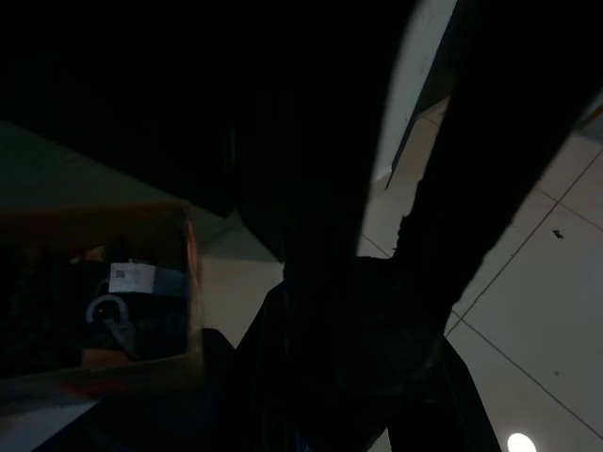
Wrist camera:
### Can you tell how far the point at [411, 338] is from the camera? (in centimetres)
6.2 centimetres.

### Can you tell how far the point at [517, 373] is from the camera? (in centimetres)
77.0 centimetres.

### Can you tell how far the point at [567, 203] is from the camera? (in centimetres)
101.5 centimetres.

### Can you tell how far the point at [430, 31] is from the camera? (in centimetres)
71.1 centimetres.

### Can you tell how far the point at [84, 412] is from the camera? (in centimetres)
57.0 centimetres.

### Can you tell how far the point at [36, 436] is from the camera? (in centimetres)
55.2 centimetres.

